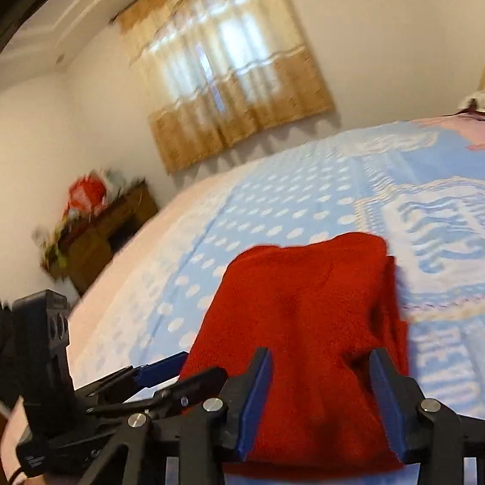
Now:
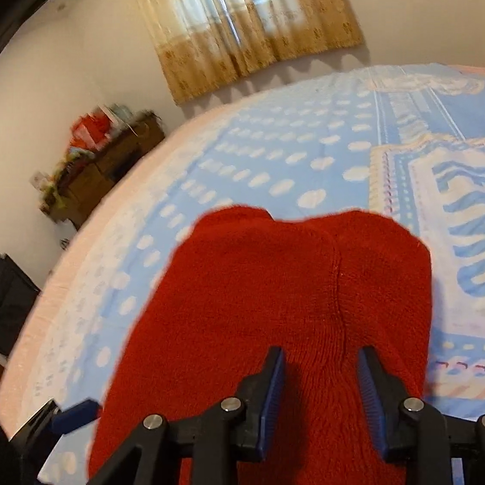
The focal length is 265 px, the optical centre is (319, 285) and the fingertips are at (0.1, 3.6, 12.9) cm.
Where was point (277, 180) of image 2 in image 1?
[290, 230]
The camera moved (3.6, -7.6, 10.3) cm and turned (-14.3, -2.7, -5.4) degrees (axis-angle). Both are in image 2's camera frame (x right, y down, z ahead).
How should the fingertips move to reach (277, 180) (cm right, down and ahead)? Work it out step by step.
In image 1: (290, 230)
Lens distortion: small
Without the rotation = (290, 230) rotated by (14.3, 2.7, 5.4) degrees = (310, 154)
Shift in x = 310 - 277 = 33 px
Pixels from centre = 310 - 319 = -9 px
Depth = (focal length * move right - pixels from centre * move ahead) / shift = (265 * 3.6 - (-9) * 10.3) / 33 = (954 - (-92.7)) / 33 = 1046.7 / 33 = 31.7 cm
Right of the camera ~ -5.4 cm
Down from the camera ~ -13.5 cm
From the fingertips = (right, down, depth) - fingertips = (-5.4, -13.5, 31.7) - (0.1, 3.6, 12.9) = (-5.5, -17.1, 18.8) cm
If I closed now, would that point be between the fingertips? no
